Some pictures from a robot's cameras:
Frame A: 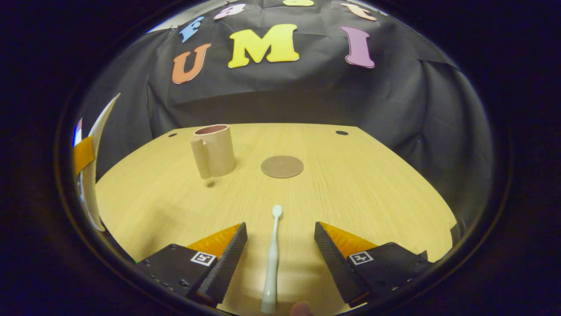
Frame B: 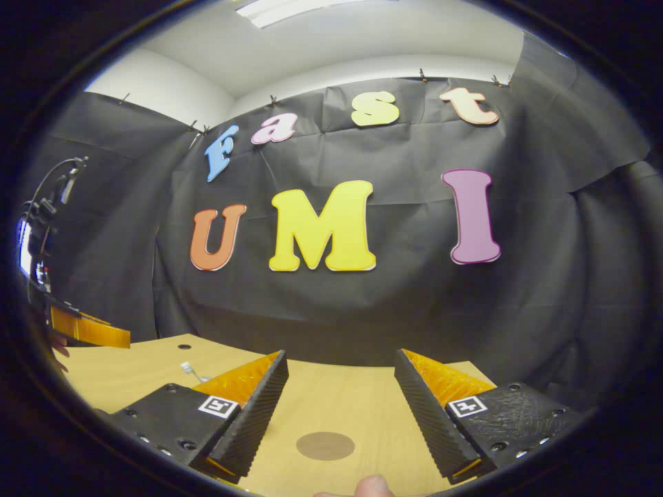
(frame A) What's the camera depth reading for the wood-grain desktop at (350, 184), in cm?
About 24.1 cm
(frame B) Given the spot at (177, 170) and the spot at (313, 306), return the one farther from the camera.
The spot at (177, 170)
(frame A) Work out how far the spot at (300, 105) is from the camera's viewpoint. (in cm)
About 62.4 cm
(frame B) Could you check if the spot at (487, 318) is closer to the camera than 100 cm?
Yes
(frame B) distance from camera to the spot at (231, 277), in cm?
About 77.4 cm
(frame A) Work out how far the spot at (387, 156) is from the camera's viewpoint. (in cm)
About 34.6 cm
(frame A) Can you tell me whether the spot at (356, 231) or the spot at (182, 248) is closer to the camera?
The spot at (182, 248)
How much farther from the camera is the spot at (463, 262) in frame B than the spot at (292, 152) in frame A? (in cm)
16.5 cm
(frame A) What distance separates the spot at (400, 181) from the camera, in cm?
About 23.2 cm
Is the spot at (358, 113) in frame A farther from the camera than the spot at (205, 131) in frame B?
No
